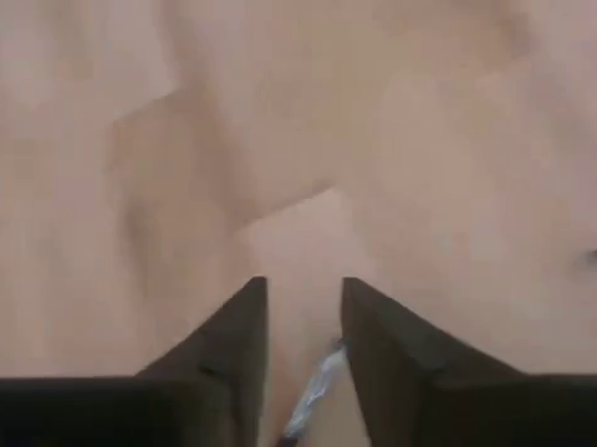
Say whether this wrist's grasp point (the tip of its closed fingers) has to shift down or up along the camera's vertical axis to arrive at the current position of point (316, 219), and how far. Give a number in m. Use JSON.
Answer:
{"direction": "up", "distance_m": 0.021}

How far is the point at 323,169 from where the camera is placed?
16.7 cm

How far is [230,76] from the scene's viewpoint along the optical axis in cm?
18.8

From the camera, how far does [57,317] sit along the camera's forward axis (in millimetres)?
171

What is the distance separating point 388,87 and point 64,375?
183 mm

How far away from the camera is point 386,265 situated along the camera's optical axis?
152mm

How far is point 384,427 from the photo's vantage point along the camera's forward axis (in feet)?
0.254

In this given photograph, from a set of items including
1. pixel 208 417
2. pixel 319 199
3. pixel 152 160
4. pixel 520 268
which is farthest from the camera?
pixel 152 160

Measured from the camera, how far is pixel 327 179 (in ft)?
0.542

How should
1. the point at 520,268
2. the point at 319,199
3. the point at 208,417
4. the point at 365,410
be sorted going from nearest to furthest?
the point at 208,417 → the point at 365,410 → the point at 520,268 → the point at 319,199

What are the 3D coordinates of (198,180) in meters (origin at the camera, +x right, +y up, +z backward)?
(-0.045, 0.019, -0.176)

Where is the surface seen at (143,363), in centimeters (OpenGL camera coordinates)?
(-6.3, -5.7, -15.8)

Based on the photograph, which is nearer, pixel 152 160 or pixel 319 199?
pixel 319 199

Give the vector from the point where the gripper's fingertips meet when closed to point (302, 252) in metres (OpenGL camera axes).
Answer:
(-0.001, 0.008, -0.049)

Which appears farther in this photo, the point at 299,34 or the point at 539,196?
the point at 299,34

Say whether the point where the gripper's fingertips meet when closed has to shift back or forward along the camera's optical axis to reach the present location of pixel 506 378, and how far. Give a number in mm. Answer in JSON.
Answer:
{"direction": "back", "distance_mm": 51}

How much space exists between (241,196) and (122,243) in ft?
0.192

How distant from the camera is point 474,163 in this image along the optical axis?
0.512ft

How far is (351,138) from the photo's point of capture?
0.551 ft

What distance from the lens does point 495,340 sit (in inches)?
5.44

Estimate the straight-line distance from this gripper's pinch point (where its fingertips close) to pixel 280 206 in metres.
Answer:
0.063

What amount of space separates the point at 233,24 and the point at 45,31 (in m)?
0.119

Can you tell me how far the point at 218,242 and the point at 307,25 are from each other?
0.109 m

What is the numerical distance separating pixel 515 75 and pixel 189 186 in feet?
0.459

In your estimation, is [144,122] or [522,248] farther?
[144,122]

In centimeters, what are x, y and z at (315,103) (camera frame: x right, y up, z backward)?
(0.7, 5.2, -17.6)
